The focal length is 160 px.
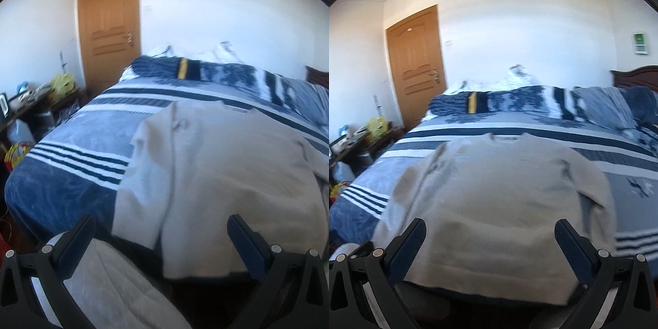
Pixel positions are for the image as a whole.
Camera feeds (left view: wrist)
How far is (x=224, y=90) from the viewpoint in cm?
82.0

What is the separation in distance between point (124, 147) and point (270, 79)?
1.060m

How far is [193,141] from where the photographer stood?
39.3 cm

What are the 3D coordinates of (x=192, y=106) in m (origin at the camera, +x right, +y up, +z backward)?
(0.106, 0.222, -0.558)

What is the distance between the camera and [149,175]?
31.3 cm

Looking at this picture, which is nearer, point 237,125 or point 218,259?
point 218,259

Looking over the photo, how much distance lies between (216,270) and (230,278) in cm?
3.6

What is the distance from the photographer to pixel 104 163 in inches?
13.99

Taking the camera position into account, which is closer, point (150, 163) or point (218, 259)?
point (218, 259)

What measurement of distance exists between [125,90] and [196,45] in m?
1.354

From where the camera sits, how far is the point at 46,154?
1.252ft

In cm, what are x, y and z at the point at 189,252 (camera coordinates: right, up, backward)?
(3.9, -13.8, -21.4)

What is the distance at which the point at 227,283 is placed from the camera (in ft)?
0.624

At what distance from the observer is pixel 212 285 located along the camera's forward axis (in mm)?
191

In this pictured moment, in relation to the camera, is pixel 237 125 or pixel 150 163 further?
pixel 237 125

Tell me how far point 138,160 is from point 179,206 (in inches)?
5.59

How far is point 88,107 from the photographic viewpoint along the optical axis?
633 mm
